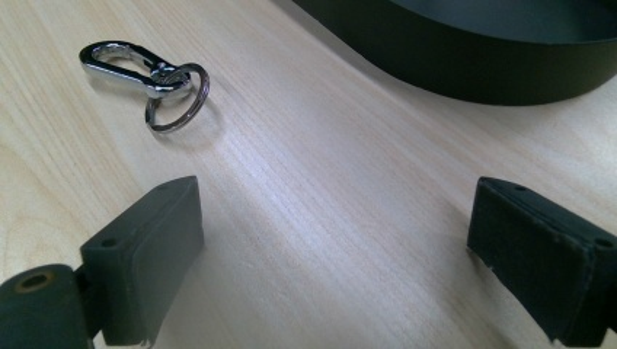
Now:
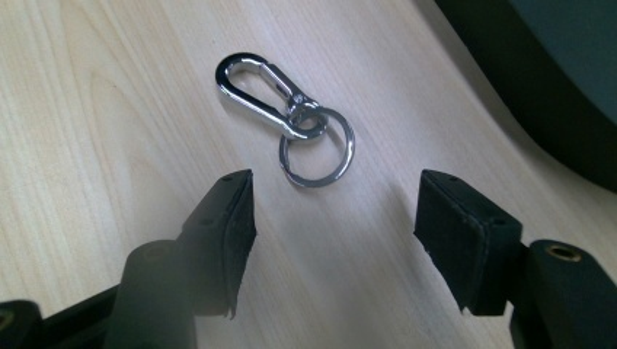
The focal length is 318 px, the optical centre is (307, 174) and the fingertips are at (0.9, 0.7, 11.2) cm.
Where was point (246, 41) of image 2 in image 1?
[118, 36]
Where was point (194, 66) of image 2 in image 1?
[68, 62]
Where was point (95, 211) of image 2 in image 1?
out of view
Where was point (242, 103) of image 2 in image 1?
[103, 71]
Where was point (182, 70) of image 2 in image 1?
[55, 66]
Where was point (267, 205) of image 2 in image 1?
[130, 163]
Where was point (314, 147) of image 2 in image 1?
[180, 104]
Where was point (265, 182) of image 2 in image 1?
[131, 143]
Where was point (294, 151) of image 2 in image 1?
[162, 113]
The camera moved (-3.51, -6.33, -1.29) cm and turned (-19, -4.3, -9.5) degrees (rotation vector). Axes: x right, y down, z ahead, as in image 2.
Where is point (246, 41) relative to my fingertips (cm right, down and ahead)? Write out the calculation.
Match in image 1: (118, 36)
Lens distortion: small
Without the rotation = (118, 36) rotated by (19, 4.3, 9.5) degrees = (146, -143)
Parallax in y = -143 - 41 = -184 px
Pixels from centre = -143 - 174 = -317 px
Depth = (focal length · move down - pixels from centre · move ahead) / parallax = (318 · (-6.33) - (-317) · (-1.29)) / (-184) = (-2012.94 - 408.93) / (-184) = -2421.87 / (-184) = 13.2 cm
Right of the camera = (x - centre x) · depth / focal length = (246 - 307) · 13.2 / 318 = -2.5 cm
Down from the camera = (y - centre y) · depth / focal length = (41 - 174) · 13.2 / 318 = -5.5 cm
From the fingertips = (right, down, depth) - fingertips = (-2.5, -5.5, 13.2) - (0.9, 0.7, 11.2) = (-3.4, -6.2, 2.0) cm
Between the fingers? no
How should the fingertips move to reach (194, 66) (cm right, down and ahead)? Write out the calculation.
Match in image 1: (68, 62)
Lens distortion: small
Without the rotation = (68, 62) rotated by (19, 4.3, 9.5) degrees = (91, -113)
Parallax in y = -113 - 66 = -179 px
Pixels from centre = -113 - 174 = -287 px
Depth = (focal length · move down - pixels from centre · move ahead) / parallax = (318 · (-6.33) - (-287) · (-1.29)) / (-179) = (-2012.94 - 370.23) / (-179) = -2383.17 / (-179) = 13.3 cm
Right of the camera = (x - centre x) · depth / focal length = (194 - 307) · 13.3 / 318 = -4.7 cm
Down from the camera = (y - centre y) · depth / focal length = (66 - 174) · 13.3 / 318 = -4.5 cm
From the fingertips = (right, down, depth) - fingertips = (-4.7, -4.5, 13.3) - (0.9, 0.7, 11.2) = (-5.6, -5.2, 2.1) cm
Between the fingers? no
